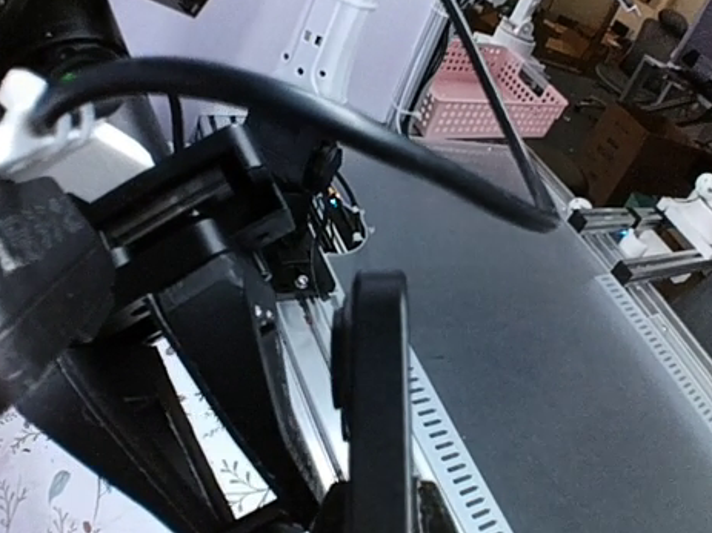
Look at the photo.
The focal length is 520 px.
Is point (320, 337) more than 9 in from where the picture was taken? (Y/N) Y
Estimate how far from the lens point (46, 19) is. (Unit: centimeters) 13
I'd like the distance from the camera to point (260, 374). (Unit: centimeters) 12
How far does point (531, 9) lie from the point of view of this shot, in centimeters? 115
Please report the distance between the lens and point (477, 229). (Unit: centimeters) 66
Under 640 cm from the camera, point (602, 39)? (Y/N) Y
